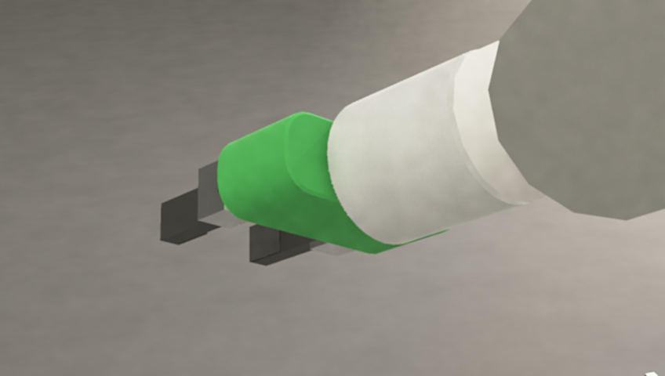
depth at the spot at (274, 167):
57.7 centimetres
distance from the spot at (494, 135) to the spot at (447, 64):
5.0 centimetres
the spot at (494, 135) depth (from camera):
52.1 centimetres
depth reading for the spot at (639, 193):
47.4 centimetres
